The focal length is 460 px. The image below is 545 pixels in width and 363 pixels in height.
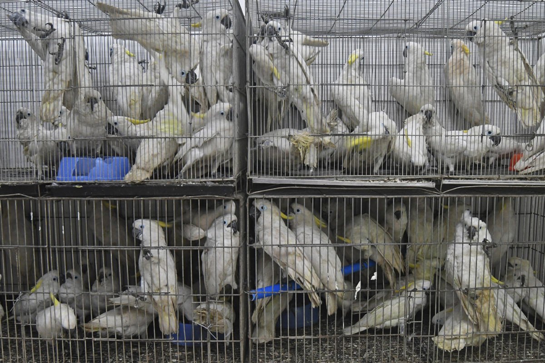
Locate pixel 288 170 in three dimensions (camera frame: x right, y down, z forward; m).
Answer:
(0.11, -0.07, 3.02)

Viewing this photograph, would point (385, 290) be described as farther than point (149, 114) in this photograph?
No

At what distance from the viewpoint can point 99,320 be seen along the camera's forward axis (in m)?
2.79

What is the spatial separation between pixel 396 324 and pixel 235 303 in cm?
112

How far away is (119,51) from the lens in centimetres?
320

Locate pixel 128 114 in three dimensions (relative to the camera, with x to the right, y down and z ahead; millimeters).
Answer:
(-987, -463, 3148)

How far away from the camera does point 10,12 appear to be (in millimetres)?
3004

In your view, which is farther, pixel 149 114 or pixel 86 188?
pixel 149 114

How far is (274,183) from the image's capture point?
2.71 m

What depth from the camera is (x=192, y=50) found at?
2.90 meters

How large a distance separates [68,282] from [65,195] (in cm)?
73

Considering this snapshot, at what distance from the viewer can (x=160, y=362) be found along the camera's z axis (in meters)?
2.75

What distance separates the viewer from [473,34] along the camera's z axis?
315 centimetres

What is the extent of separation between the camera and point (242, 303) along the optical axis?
275cm

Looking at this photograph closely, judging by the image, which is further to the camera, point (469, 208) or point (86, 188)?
point (469, 208)

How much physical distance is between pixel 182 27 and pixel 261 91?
0.68 m

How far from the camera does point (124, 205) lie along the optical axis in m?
3.62

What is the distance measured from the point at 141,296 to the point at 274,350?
89 cm

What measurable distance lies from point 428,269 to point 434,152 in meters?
0.85

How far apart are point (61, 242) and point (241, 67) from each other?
2.04m

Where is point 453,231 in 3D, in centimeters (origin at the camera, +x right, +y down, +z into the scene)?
(130, 36, 328)
